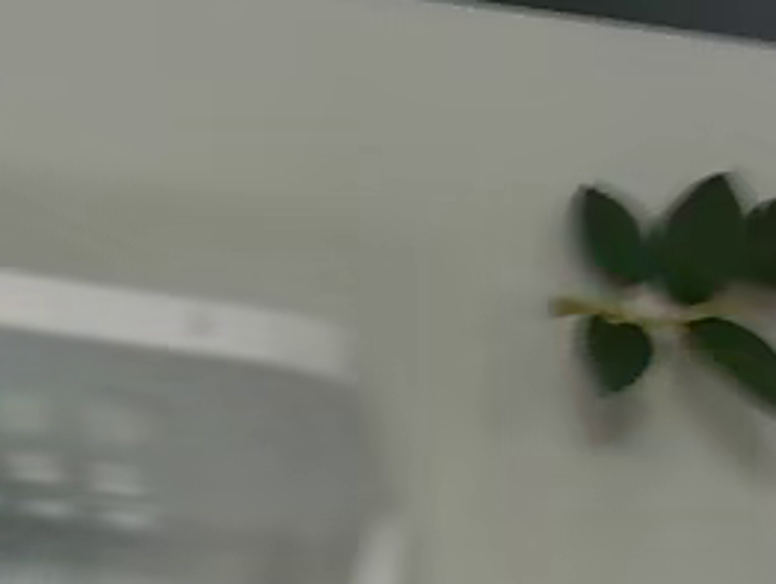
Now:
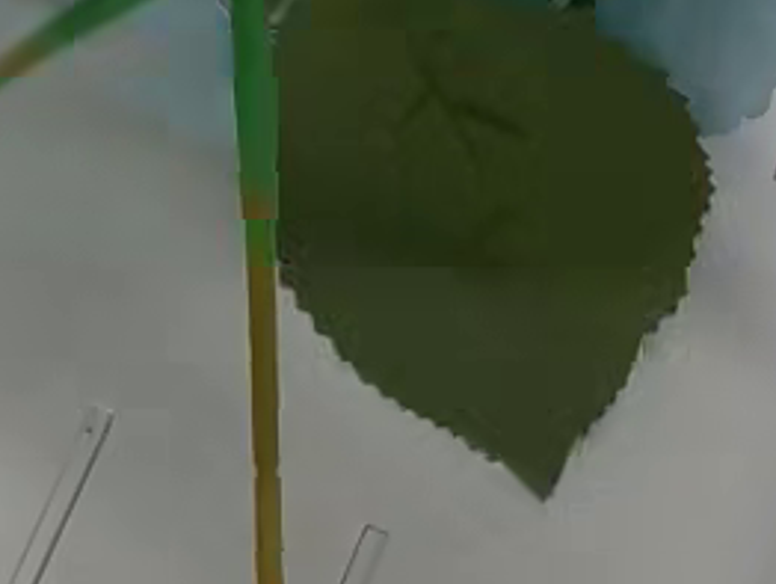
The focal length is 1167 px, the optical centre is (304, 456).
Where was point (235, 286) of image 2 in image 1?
out of view
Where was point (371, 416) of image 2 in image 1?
out of view
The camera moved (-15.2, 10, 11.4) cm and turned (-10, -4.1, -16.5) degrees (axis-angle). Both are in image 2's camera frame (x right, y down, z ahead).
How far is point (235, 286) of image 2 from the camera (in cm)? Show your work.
In image 1: out of view, so can't triangulate
Depth by eye ≈ 23.8 cm
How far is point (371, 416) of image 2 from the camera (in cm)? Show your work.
In image 1: out of view, so can't triangulate
Depth by eye ≈ 23.9 cm
